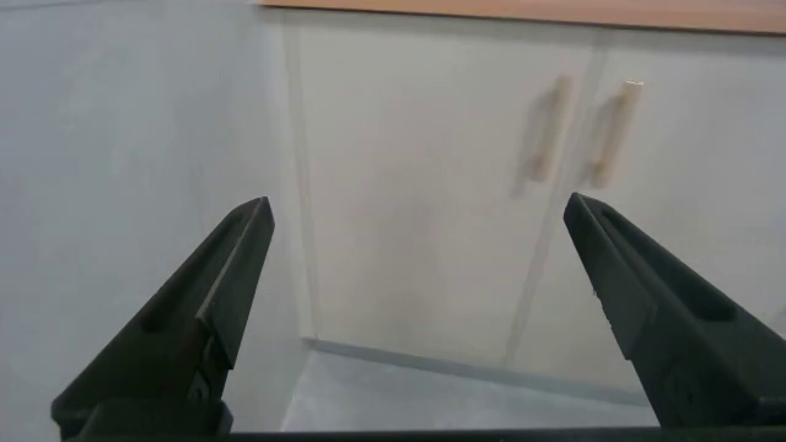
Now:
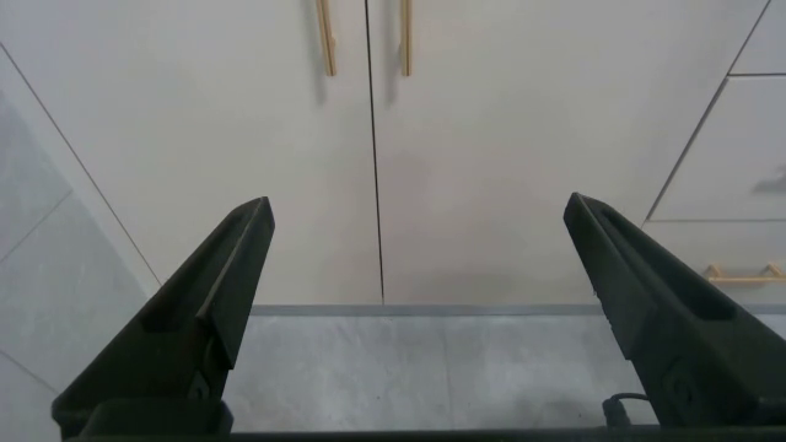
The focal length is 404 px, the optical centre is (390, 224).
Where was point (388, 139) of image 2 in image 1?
[557, 228]
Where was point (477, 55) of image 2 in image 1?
[645, 178]
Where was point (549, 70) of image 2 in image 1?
[699, 195]
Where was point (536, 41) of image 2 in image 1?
[693, 174]
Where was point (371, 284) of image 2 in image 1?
[498, 341]
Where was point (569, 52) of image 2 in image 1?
[718, 184]
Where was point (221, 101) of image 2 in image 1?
[440, 184]
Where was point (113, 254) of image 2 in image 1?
[295, 284]
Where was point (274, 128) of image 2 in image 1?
[471, 207]
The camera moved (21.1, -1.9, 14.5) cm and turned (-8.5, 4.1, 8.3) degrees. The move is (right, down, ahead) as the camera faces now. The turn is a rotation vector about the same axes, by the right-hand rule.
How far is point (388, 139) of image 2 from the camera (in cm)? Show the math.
Same point in image 1: (557, 228)
Lens distortion: small
Corrected for the turn = (557, 228) rotated by (8.5, -4.1, -8.3) degrees = (521, 147)
Disparity in x = 521 - 388 = 133 px
Pixels from centre = 521 - 390 = 131 px
Depth = (focal length × move right - pixels from centre × move ahead) / disparity = (404 × 21.1 - 131 × 14.5) / 133 = (8524.4 - 1899.5) / 133 = 6624.9 / 133 = 49.8 cm
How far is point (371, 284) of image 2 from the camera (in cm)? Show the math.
Same point in image 1: (498, 341)
Lens distortion: small
Corrected for the turn = (498, 341) rotated by (8.5, -4.1, -8.3) degrees = (476, 263)
Disparity in x = 476 - 371 = 105 px
Pixels from centre = 476 - 390 = 86 px
Depth = (focal length × move right - pixels from centre × move ahead) / disparity = (404 × 21.1 - 86 × 14.5) / 105 = (8524.4 - 1247) / 105 = 7277.4 / 105 = 69.3 cm
